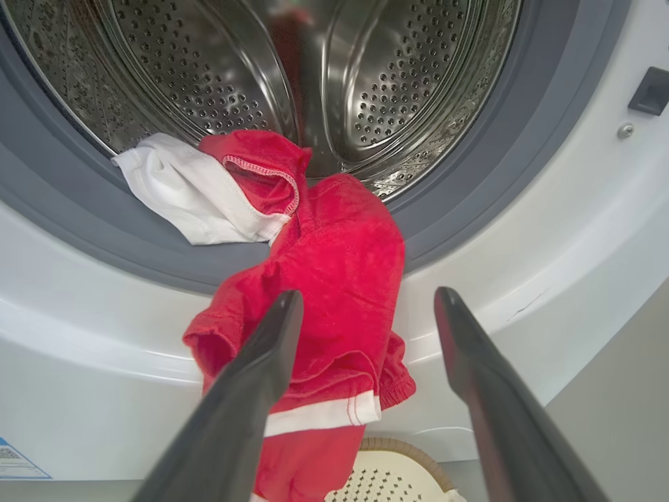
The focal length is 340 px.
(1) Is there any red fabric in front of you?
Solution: Yes, there is
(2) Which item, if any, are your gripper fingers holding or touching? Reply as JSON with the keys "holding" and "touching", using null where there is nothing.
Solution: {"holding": null, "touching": null}
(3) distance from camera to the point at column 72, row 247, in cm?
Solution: 22.0 cm
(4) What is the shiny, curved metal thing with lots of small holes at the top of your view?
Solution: A washing machine drum
